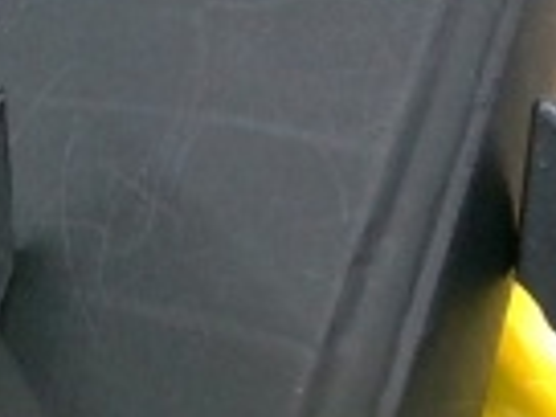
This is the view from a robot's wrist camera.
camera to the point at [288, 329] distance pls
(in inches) 3.3 in.
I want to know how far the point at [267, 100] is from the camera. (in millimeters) 96 mm.
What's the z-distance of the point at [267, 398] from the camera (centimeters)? 8.0 cm.
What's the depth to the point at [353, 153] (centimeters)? 9.1 cm.
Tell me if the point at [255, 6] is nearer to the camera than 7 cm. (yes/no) No.
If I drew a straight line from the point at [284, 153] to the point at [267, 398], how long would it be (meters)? 0.025 m.
